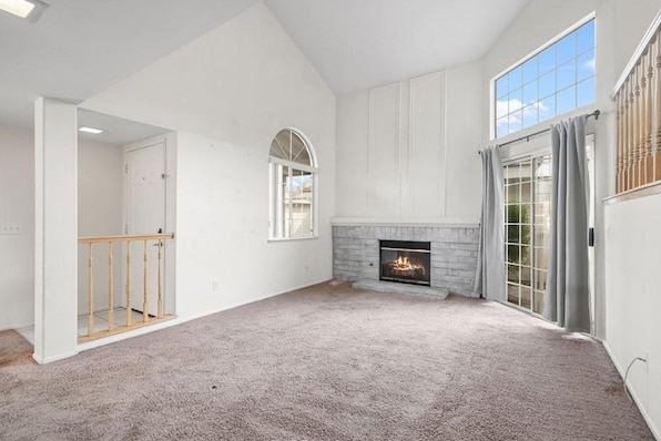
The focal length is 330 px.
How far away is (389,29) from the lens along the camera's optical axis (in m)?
4.67

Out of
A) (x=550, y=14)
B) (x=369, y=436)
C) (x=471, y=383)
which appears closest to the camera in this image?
(x=369, y=436)

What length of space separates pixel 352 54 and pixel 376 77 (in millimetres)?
579

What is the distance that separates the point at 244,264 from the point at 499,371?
318 centimetres

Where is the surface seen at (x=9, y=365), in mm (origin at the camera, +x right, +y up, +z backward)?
(-2525, -1140, -2671)

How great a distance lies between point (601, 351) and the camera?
277 cm

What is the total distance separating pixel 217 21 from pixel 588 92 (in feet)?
11.8

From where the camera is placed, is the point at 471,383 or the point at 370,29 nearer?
the point at 471,383

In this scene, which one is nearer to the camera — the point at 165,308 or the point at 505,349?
the point at 505,349

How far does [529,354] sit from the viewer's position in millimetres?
2762

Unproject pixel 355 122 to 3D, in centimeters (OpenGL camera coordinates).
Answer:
(47, 183, -613)

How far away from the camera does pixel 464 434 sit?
67.8 inches

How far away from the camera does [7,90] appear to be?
2.52 m

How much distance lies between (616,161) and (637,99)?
2.46 ft

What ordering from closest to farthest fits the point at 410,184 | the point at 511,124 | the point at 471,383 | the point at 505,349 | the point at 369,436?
the point at 369,436 → the point at 471,383 → the point at 505,349 → the point at 511,124 → the point at 410,184

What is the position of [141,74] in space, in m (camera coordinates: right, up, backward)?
(-1.87, 1.44, -3.31)

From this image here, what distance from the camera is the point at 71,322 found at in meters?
2.85

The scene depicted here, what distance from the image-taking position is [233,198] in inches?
168

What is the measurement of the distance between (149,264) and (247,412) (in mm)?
2641

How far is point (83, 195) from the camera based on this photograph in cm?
411

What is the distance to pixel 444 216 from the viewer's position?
515 cm

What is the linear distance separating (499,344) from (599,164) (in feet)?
6.37

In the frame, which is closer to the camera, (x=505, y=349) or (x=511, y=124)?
(x=505, y=349)
